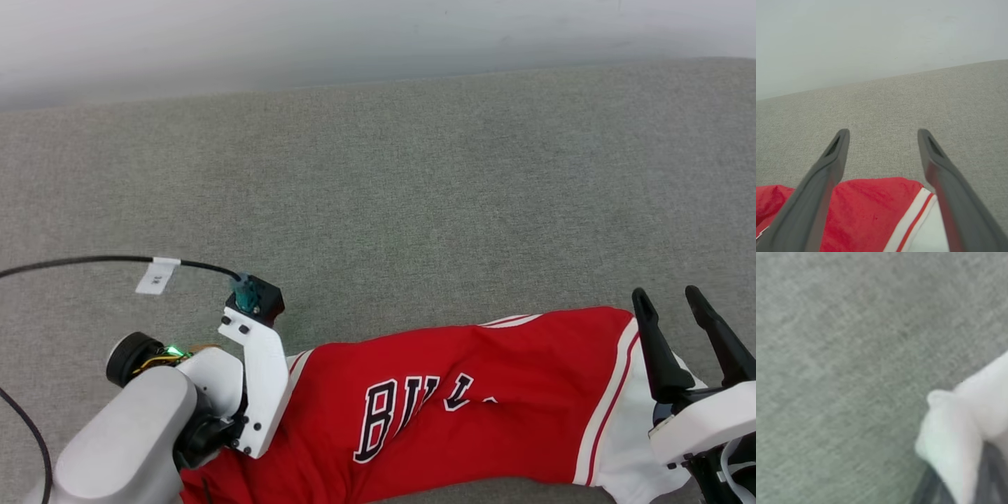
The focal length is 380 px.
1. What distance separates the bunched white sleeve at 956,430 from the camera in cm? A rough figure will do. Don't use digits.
eight centimetres
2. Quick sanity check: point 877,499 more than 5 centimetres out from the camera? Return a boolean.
true
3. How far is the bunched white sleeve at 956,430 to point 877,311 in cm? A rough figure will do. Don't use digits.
three centimetres
